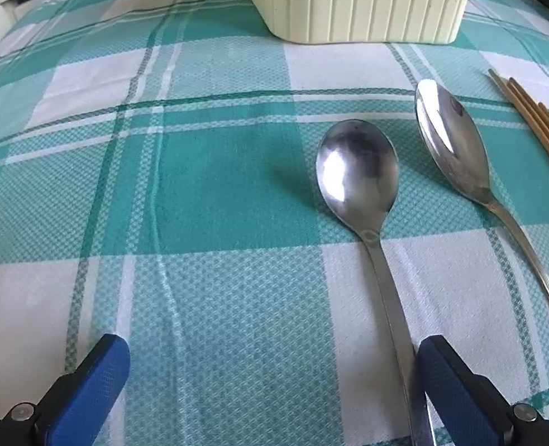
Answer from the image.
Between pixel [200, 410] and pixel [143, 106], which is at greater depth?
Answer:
pixel [143, 106]
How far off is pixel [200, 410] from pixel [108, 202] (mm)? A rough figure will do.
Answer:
97
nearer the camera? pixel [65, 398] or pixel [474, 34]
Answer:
pixel [65, 398]
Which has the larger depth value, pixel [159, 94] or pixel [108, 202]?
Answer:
pixel [159, 94]
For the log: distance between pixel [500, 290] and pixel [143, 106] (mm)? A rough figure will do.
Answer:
200
